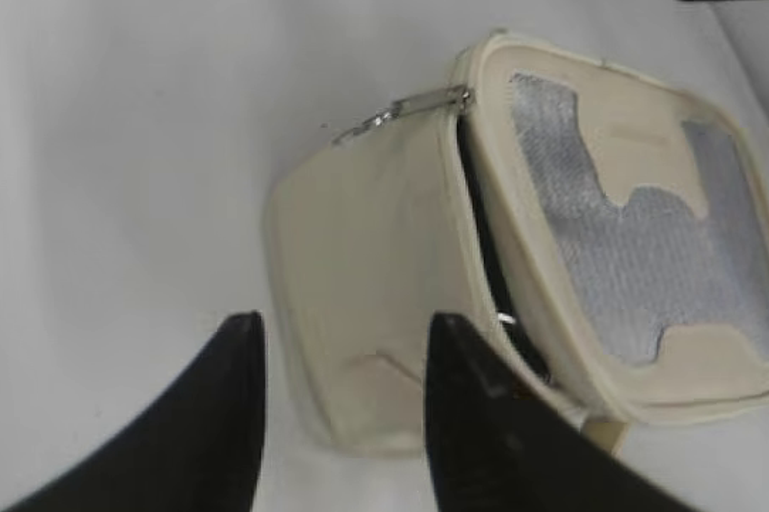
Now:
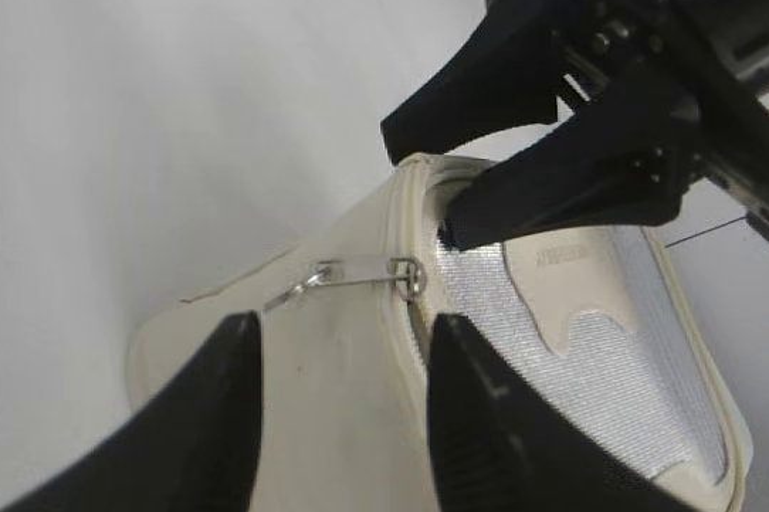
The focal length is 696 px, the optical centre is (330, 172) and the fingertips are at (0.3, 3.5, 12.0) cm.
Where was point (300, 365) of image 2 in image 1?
[370, 184]
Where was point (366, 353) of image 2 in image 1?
[423, 165]
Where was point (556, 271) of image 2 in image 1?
[629, 145]
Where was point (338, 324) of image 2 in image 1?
[405, 146]
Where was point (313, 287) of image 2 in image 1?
[389, 119]
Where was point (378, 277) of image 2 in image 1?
[438, 102]
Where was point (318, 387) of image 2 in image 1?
[386, 199]
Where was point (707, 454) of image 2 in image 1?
out of view
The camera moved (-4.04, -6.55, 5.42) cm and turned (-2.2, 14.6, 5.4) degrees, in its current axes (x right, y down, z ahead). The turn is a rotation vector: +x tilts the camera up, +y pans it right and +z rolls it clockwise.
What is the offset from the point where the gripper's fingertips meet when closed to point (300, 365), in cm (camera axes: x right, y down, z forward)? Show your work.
In image 1: (370, 184)
Lens distortion: small
Corrected for the turn = (370, 184) rotated by (2.2, -14.6, -5.4) degrees = (191, 162)
Disparity in y = 162 - 365 = -203 px
Pixels from centre = 162 - 172 = -10 px
Depth = (focal length * move down - pixels from centre * move ahead) / disparity = (696 * (-6.55) - (-10) * 5.42) / (-203) = (-4558.8 - (-54.2)) / (-203) = -4504.6 / (-203) = 22.2 cm
Right of the camera = (x - centre x) * depth / focal length = (300 - 330) * 22.2 / 696 = -1.0 cm
Down from the camera = (y - centre y) * depth / focal length = (365 - 172) * 22.2 / 696 = 6.2 cm
Offset = (right, down, depth) - fingertips = (-1.0, 6.2, 22.2) - (0.3, 3.5, 12.0) = (-1.3, 2.7, 10.2) cm
Between the fingers? no
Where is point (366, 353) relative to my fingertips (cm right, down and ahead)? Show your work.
In image 1: (423, 165)
Lens distortion: small
Corrected for the turn = (423, 165) rotated by (2.2, -14.6, -5.4) degrees = (243, 138)
Disparity in y = 138 - 353 = -215 px
Pixels from centre = 138 - 172 = -34 px
Depth = (focal length * move down - pixels from centre * move ahead) / disparity = (696 * (-6.55) - (-34) * 5.42) / (-215) = (-4558.8 - (-184.28)) / (-215) = -4374.52 / (-215) = 20.3 cm
Right of the camera = (x - centre x) * depth / focal length = (366 - 330) * 20.3 / 696 = 1.1 cm
Down from the camera = (y - centre y) * depth / focal length = (353 - 172) * 20.3 / 696 = 5.3 cm
Offset = (right, down, depth) - fingertips = (1.1, 5.3, 20.3) - (0.3, 3.5, 12.0) = (0.8, 1.8, 8.3) cm
Between the fingers? no
